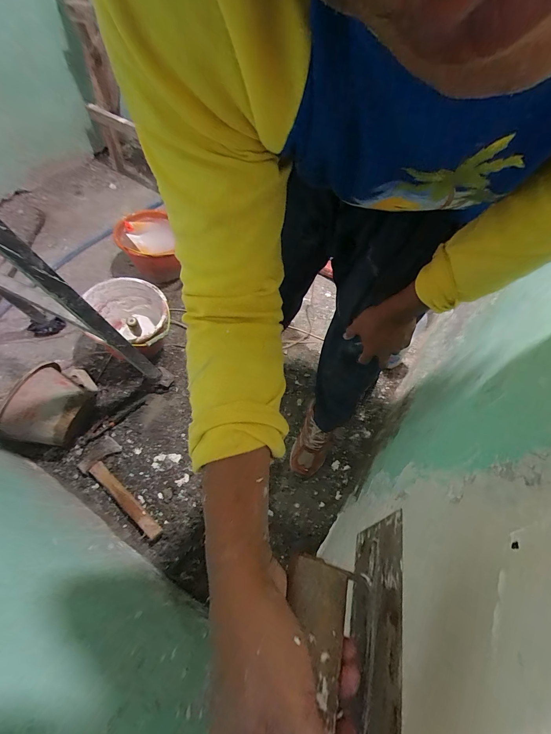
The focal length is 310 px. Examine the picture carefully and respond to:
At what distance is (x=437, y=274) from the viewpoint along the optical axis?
0.42m

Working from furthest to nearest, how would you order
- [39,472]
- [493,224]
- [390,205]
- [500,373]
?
[39,472] → [500,373] → [493,224] → [390,205]

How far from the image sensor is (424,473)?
0.51 m

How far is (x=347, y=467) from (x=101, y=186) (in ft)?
6.01

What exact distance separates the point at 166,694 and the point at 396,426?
0.73 m

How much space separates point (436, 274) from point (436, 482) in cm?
29.9

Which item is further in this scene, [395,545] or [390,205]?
[390,205]

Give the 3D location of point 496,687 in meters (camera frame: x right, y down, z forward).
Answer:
(0.144, 0.209, 0.199)

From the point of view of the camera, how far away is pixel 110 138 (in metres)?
1.62

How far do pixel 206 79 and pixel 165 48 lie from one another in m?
0.02

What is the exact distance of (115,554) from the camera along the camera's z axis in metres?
0.71

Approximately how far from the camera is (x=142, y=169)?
1743 mm

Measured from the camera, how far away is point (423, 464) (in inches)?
21.00

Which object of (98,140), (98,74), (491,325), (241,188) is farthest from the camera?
(98,140)

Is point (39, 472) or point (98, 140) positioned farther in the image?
point (98, 140)

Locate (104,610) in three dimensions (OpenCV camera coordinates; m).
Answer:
(-0.248, 0.355, 0.445)

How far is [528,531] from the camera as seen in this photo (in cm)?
24.8

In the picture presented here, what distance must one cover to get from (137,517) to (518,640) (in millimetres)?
903

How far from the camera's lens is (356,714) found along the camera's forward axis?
204 millimetres

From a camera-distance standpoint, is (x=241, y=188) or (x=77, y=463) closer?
(x=241, y=188)

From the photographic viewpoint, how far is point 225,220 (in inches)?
8.79

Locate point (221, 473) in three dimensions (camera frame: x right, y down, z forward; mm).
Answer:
(-43, 84, 239)

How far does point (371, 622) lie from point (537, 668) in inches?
3.88
